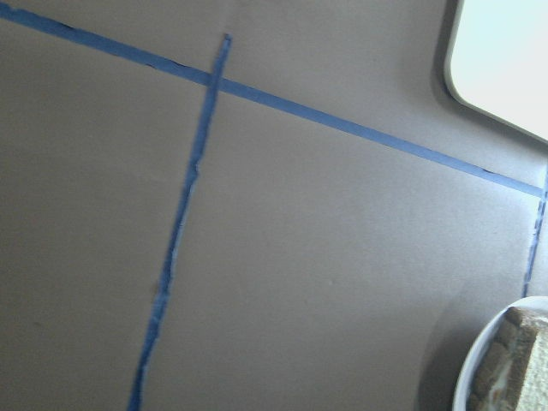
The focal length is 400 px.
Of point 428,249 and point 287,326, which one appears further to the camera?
point 428,249

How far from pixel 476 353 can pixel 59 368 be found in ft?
1.208

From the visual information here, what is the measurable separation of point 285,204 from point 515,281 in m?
0.300

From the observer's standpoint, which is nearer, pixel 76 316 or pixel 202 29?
pixel 76 316

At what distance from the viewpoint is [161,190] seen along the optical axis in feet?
0.942

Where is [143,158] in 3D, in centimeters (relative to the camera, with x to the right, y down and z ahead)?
(-9.2, -3.5, 28.1)

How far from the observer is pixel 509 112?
0.415 m

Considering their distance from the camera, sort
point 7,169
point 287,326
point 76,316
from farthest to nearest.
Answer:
point 287,326 → point 76,316 → point 7,169

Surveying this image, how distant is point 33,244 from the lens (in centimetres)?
25.7

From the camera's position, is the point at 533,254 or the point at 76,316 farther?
the point at 533,254

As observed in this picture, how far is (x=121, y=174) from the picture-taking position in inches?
10.86

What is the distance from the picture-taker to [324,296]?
34.7cm

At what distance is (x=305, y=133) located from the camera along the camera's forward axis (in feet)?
1.086

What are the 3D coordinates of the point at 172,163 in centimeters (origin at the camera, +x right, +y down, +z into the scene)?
(-7.4, -3.2, 28.9)

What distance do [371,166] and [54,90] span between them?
25.4cm

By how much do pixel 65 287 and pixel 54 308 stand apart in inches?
0.60

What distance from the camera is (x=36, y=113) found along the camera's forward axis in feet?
0.832

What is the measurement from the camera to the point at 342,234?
35.1 centimetres

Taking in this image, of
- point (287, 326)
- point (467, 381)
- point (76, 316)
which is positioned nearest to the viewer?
point (76, 316)

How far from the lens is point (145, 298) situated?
28.6 cm

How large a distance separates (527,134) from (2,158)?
1.580 feet

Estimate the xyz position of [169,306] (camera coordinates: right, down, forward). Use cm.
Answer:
(-7.7, 7.3, 29.4)

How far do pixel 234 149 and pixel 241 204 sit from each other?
0.141ft
